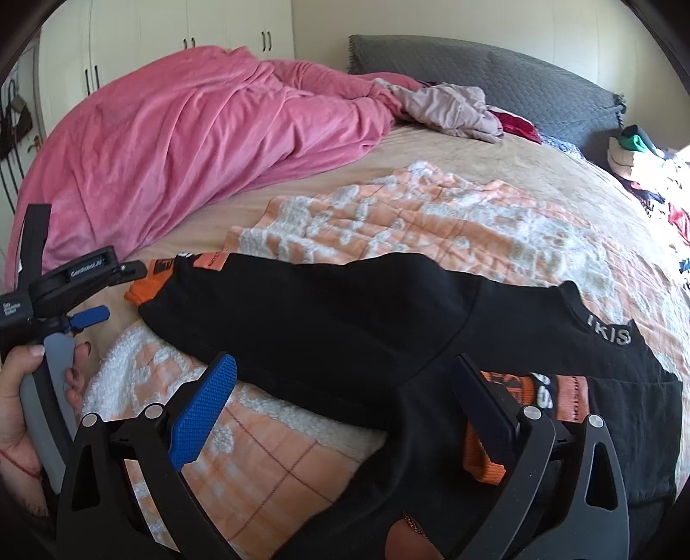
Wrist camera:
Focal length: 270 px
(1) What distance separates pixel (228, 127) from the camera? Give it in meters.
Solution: Approx. 0.351m.
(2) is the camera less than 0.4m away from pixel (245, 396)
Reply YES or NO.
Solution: YES.
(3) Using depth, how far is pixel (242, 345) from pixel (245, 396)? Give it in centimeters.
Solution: Approx. 4.5cm.
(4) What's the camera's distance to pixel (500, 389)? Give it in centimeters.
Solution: Approx. 7.7cm.
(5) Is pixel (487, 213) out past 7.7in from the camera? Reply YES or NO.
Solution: YES.
